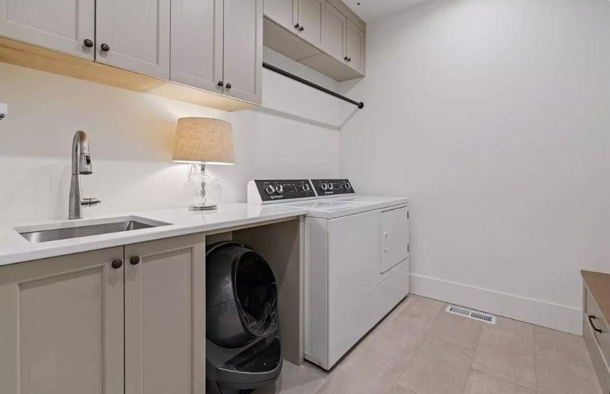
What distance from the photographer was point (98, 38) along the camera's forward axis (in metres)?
1.21

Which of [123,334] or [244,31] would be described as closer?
[123,334]

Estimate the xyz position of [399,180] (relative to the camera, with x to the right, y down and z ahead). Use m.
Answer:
(0.89, -0.16, 2.86)

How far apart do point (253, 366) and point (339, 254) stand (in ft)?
2.33

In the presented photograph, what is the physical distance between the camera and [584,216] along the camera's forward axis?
2.08 meters

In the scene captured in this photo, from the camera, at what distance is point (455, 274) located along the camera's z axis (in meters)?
2.59

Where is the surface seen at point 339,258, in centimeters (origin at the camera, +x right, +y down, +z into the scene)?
(19, 35, 173)

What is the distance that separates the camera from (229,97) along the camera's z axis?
174 cm

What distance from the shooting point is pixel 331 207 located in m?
1.90

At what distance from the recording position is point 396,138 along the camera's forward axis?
113 inches

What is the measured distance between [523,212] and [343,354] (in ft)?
5.61

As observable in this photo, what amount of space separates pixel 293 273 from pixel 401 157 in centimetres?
167

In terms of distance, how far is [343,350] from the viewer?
5.84 ft

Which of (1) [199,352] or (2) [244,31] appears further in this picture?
(2) [244,31]

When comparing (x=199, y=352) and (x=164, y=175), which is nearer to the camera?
(x=199, y=352)

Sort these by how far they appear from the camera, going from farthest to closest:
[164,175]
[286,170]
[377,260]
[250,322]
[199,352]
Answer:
1. [286,170]
2. [377,260]
3. [164,175]
4. [250,322]
5. [199,352]

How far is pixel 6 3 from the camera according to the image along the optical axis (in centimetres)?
100

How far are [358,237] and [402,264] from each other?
34.8 inches

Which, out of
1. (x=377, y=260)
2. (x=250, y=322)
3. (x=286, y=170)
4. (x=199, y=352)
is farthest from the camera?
(x=286, y=170)

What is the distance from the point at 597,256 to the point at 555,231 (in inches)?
10.5

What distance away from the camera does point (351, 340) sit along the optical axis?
1.86 meters

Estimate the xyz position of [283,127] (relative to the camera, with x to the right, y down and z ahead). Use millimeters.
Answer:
(-180, -600, 2602)

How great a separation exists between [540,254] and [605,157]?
2.51 ft
